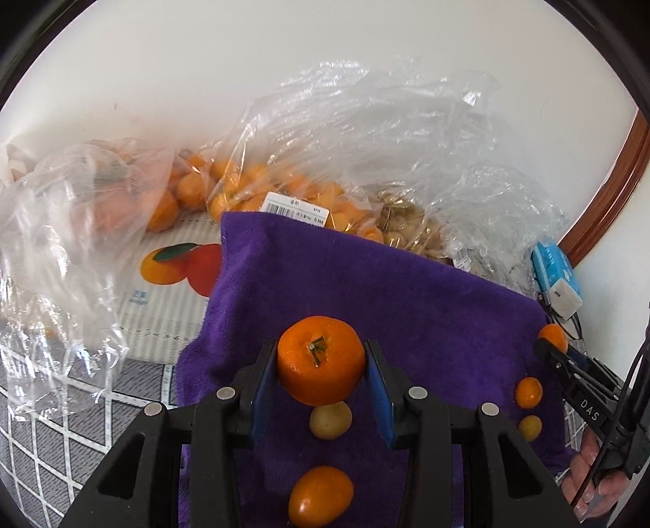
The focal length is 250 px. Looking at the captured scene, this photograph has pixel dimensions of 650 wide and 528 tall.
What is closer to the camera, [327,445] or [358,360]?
[358,360]

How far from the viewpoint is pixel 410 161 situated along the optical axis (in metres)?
0.230

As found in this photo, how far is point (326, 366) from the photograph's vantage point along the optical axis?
0.098m

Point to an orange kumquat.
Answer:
[320, 502]

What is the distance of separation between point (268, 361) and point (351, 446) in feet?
0.289

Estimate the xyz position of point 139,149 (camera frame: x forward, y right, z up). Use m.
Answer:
(0.165, -0.172, 0.126)

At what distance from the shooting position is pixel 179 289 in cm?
17.0

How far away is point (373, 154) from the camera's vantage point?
0.221 metres

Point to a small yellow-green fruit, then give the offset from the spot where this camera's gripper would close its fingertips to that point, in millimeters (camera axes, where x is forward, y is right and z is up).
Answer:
[330, 420], offset (-9, 5, -41)

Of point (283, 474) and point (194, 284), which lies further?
point (194, 284)

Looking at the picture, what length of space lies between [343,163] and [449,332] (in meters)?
0.186

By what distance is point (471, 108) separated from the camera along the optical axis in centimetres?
20.0

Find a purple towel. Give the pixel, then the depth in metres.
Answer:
[366, 284], 0.197 metres

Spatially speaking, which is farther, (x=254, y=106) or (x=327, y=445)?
(x=254, y=106)

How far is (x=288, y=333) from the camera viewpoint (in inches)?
4.32

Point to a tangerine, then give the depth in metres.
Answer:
(321,366), 0.098 metres

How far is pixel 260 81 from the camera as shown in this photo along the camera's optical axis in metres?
0.186

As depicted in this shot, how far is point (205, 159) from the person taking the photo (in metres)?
0.198

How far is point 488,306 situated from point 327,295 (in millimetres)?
175

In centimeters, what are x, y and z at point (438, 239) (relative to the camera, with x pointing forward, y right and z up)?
(22.1, 11.4, 4.1)

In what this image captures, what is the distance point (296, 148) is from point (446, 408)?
8.75 inches
